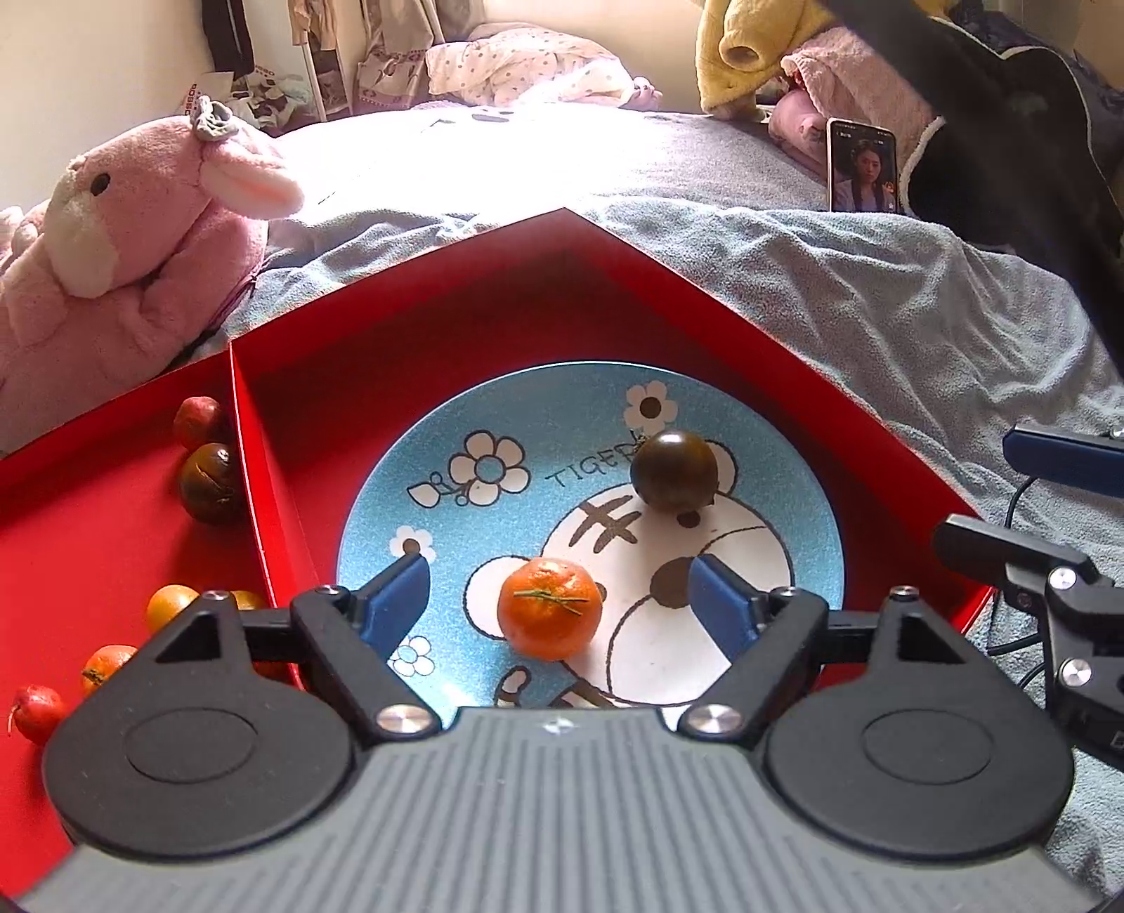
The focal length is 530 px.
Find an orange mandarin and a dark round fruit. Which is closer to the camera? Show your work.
Orange mandarin: pixel (549, 608), depth ≈ 18.0 cm
Dark round fruit: pixel (673, 469), depth ≈ 21.8 cm
Compare the depths: 18.0 < 21.8
Closer: orange mandarin
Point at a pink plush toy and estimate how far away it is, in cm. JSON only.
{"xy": [133, 239], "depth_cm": 28.3}
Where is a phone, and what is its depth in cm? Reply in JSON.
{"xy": [863, 166], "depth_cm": 40.1}
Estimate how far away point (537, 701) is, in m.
0.182
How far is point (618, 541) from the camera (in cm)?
22.8
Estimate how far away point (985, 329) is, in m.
0.303
